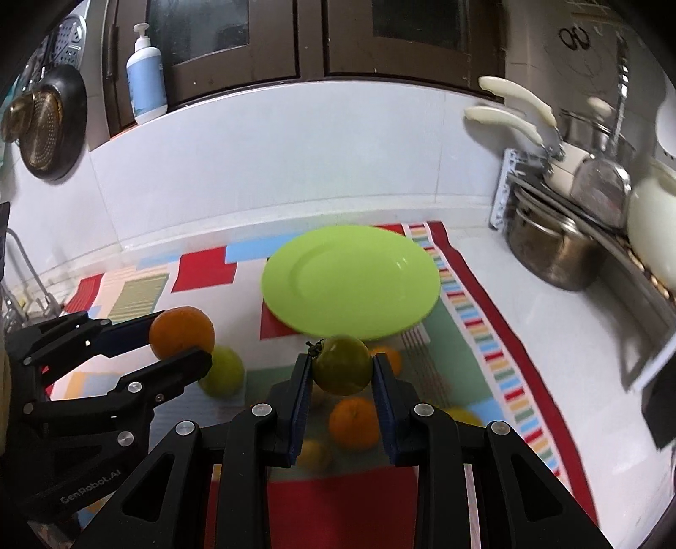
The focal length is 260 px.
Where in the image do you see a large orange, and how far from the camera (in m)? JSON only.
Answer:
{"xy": [354, 422], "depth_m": 0.167}

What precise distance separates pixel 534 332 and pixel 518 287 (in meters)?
0.086

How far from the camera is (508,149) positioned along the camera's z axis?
32.7cm

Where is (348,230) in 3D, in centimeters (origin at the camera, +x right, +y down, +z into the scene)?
(1.0, -9.1, 39.2)

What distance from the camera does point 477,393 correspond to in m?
0.207

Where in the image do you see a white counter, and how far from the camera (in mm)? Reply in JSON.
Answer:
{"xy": [528, 304], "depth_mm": 290}

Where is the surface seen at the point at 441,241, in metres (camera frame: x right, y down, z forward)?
(0.160, -0.078, 0.391)

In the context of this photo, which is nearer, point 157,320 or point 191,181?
point 157,320

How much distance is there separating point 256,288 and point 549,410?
0.374 metres

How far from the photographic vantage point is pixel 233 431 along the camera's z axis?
0.064m

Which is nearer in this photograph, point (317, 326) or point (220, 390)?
point (220, 390)

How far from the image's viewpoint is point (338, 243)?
37.9 centimetres

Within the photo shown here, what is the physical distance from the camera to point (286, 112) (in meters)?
0.291

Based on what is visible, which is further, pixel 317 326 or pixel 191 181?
pixel 191 181

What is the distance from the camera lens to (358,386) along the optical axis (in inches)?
4.28

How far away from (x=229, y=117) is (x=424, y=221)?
35.2 cm

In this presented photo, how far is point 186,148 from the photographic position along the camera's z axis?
0.290m

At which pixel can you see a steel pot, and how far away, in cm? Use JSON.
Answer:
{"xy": [549, 249], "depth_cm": 29.4}

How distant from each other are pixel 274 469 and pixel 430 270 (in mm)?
278

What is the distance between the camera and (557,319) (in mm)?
265

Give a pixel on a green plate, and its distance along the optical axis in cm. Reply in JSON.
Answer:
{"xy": [351, 281], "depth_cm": 32.4}

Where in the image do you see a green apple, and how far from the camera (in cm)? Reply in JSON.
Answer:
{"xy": [223, 372], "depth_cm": 19.3}
